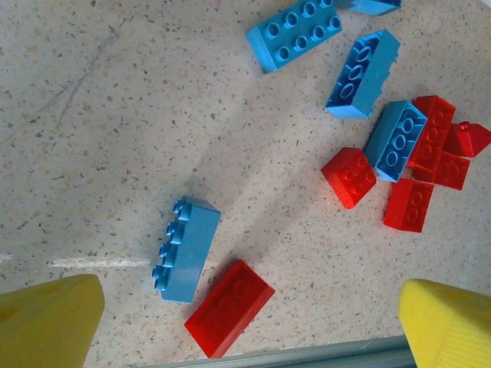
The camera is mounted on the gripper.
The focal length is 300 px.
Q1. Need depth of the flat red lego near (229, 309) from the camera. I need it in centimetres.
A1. Close to 21.4 cm.

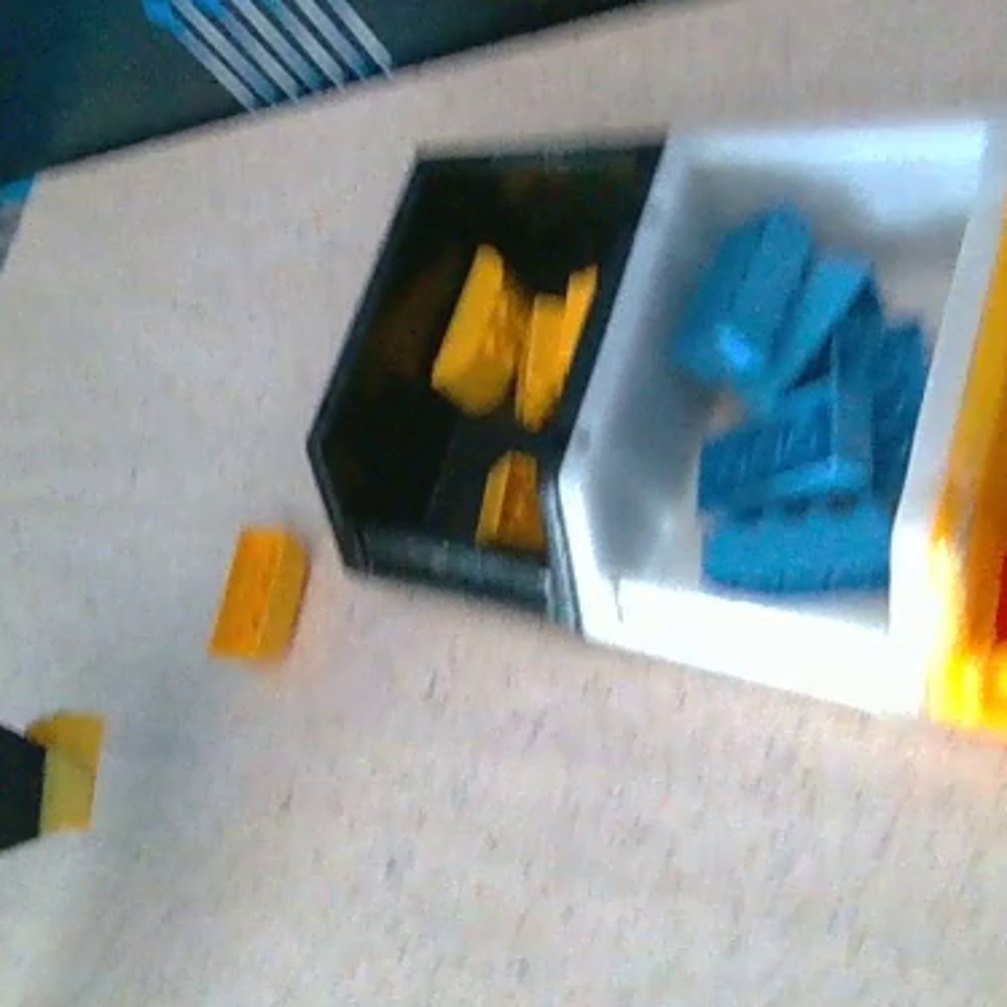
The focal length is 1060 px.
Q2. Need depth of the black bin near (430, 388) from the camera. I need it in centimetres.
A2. Close to 46.5 cm.

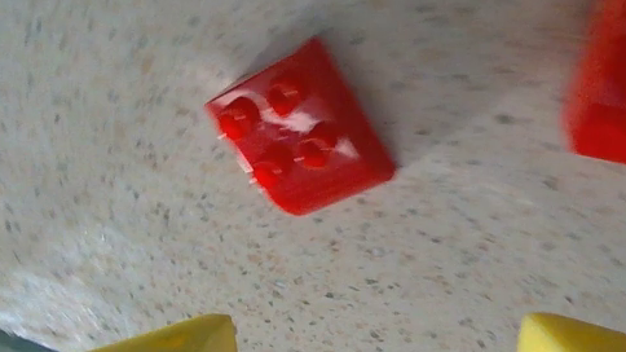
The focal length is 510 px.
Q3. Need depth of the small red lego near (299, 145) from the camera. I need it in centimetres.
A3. Close to 13.1 cm.

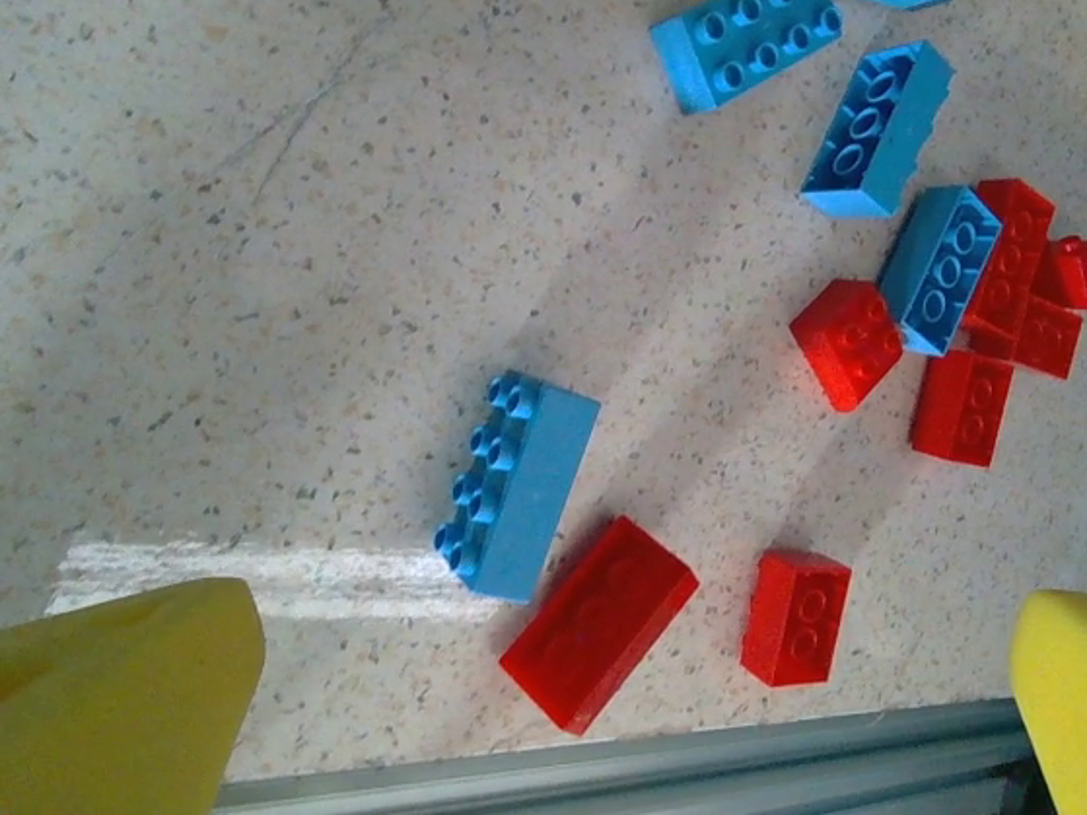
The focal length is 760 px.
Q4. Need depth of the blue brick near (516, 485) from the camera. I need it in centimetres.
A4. Close to 21.7 cm.

